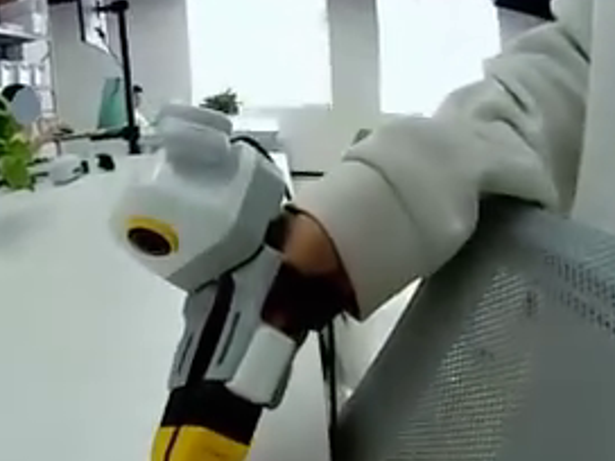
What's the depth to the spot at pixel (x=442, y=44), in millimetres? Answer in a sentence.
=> Seen from the camera, the spot at pixel (x=442, y=44) lies at a depth of 5506 millimetres.
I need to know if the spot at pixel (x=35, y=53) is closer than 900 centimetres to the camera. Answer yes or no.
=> Yes.
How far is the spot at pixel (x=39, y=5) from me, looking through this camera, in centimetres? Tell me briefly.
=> The depth of the spot at pixel (x=39, y=5) is 380.3 centimetres.
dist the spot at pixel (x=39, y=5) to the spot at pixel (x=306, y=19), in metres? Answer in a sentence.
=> The segment joining the spot at pixel (x=39, y=5) and the spot at pixel (x=306, y=19) has a length of 2.972 metres.
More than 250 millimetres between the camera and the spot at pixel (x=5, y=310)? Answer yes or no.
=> Yes.
